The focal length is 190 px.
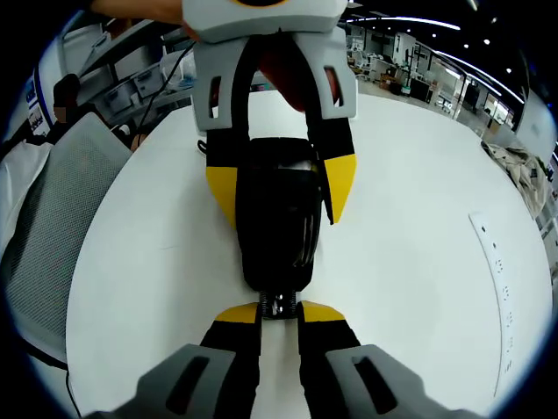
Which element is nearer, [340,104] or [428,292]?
[340,104]

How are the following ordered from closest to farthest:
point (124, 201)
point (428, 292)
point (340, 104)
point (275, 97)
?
point (340, 104), point (428, 292), point (124, 201), point (275, 97)

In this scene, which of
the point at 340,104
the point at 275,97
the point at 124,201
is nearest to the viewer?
the point at 340,104

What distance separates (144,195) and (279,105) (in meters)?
0.309

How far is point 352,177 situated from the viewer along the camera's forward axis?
10.3 cm

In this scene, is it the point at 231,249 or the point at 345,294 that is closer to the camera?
the point at 345,294

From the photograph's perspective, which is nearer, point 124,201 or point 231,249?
point 231,249

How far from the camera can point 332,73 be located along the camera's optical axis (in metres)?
0.081

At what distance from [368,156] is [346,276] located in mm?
174

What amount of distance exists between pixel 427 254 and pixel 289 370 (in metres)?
0.161

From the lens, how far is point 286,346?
0.338 feet

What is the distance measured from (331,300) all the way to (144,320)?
16.1 cm

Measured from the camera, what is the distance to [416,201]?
177mm

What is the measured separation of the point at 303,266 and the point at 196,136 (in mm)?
298

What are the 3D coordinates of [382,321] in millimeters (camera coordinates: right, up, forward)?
(79, -85, 106)

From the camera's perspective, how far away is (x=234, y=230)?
0.540 feet

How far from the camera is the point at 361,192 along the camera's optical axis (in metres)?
0.187

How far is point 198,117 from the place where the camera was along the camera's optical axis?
95 millimetres

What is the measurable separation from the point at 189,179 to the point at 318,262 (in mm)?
181

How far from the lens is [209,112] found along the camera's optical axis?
9.4 centimetres

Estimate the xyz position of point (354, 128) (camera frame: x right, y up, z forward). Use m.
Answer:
(0.128, 0.140, 0.280)

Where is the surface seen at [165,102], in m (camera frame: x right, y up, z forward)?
(-0.642, 0.610, 0.776)

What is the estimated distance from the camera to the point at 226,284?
13.4cm
